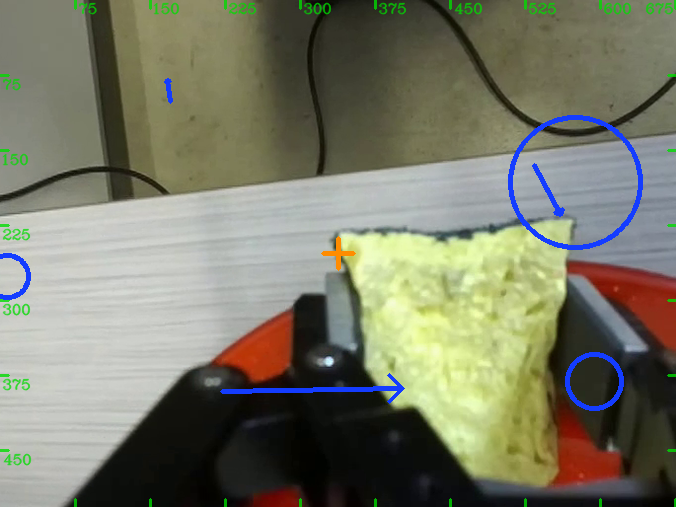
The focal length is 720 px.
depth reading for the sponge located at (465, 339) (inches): 6.0
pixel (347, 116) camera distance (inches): 45.0
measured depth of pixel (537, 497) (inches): 3.9
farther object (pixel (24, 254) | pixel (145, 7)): pixel (145, 7)
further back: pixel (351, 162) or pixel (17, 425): pixel (351, 162)
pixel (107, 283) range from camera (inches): 9.2
